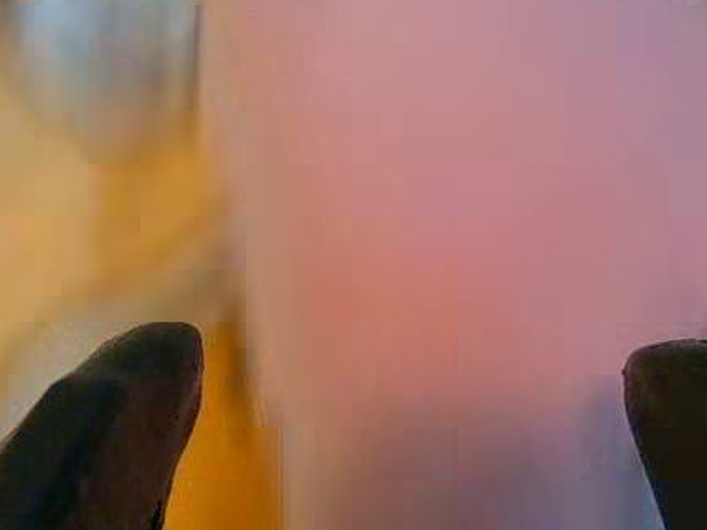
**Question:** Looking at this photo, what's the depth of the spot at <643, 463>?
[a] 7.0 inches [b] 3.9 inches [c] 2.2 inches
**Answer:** [b]

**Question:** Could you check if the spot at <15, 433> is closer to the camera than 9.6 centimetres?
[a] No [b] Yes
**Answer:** [b]

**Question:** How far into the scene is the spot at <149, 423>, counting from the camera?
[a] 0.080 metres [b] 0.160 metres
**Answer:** [a]

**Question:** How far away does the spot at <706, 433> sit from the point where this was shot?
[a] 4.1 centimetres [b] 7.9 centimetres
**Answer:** [b]

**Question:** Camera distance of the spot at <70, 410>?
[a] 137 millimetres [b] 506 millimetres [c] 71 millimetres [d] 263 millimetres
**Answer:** [c]

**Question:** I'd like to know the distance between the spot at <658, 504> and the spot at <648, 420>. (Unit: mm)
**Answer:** 12 millimetres

